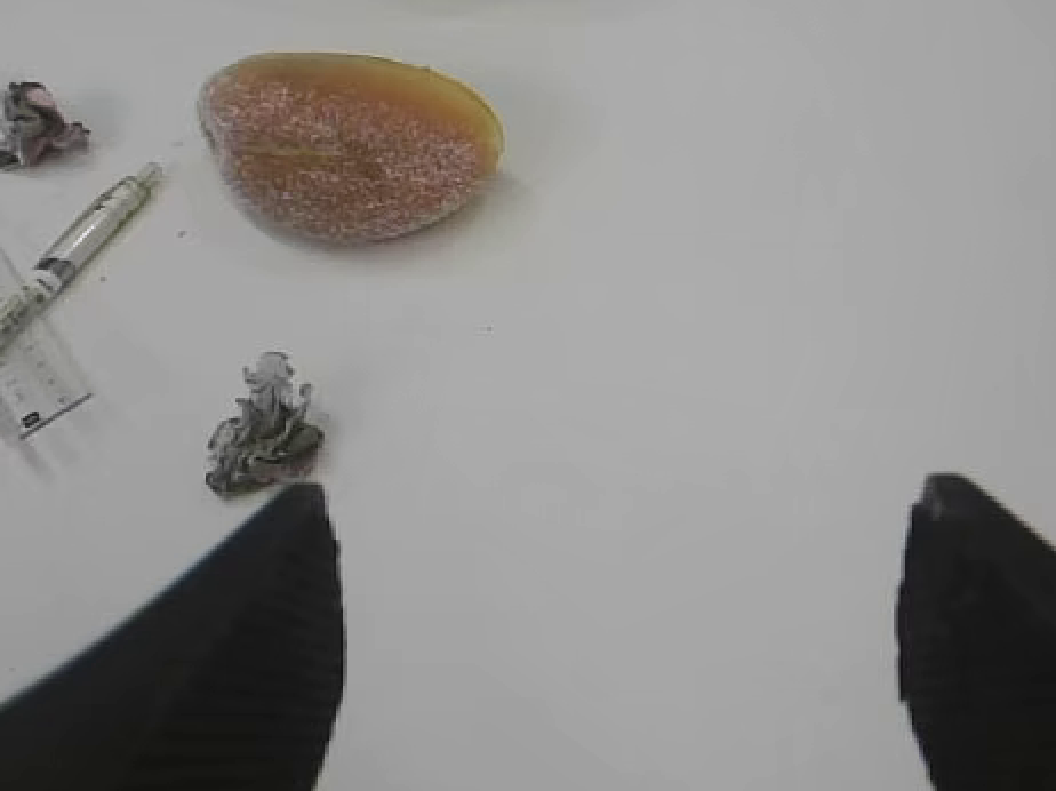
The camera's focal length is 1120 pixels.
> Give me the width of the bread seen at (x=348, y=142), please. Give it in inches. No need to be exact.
About 3 inches, judging by the image.
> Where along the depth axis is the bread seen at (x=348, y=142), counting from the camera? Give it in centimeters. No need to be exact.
39 centimeters or so.
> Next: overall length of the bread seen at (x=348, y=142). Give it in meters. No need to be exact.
Looks like 0.11 meters.
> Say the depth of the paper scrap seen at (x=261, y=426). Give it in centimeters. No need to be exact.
Close to 36 centimeters.
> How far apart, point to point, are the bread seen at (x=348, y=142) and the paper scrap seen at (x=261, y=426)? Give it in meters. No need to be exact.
Just about 0.10 meters.
